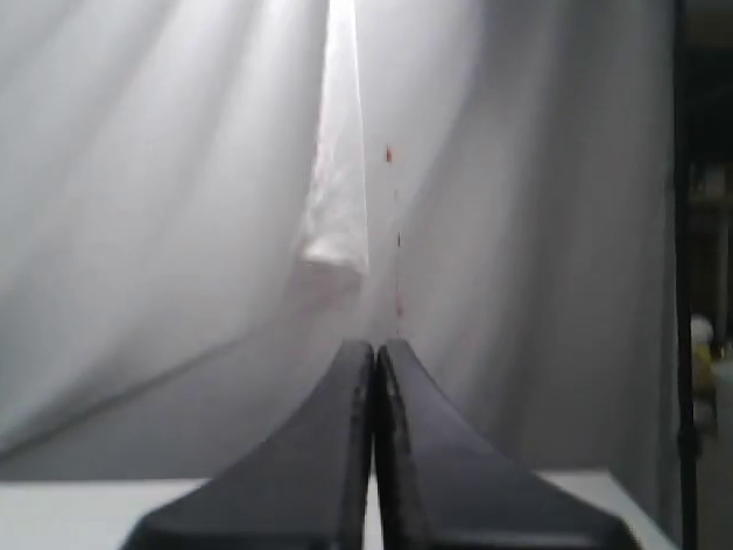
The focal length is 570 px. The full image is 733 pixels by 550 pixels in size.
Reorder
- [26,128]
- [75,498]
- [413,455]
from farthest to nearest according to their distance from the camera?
[26,128] > [75,498] > [413,455]

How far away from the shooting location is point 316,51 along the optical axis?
0.925 m

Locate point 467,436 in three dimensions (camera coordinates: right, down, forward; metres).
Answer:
(0.014, 0.022, 0.080)

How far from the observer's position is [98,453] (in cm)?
100.0

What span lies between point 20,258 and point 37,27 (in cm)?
36.5

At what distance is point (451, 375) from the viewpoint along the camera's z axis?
1018 mm

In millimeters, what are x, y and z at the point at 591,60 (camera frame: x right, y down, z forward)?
(369, -354, 935)

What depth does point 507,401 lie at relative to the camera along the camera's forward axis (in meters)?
1.028

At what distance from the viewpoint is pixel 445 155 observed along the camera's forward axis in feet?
3.141

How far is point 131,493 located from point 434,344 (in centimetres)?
52.6

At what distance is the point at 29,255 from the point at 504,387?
827 mm

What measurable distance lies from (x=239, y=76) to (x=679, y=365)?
825mm

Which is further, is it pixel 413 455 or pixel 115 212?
pixel 115 212

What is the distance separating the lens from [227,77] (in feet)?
3.026

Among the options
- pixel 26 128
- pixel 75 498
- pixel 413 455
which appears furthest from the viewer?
pixel 26 128

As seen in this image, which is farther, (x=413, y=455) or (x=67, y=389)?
(x=67, y=389)

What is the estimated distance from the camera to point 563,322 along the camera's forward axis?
39.88 inches

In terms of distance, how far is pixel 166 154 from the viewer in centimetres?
93.5

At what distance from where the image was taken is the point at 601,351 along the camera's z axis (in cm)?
102.0

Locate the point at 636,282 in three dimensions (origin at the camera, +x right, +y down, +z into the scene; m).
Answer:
(0.467, 0.012, 1.000)

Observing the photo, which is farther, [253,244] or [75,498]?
[253,244]

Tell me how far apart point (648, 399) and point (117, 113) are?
101.9 cm

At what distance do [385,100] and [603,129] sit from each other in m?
0.368
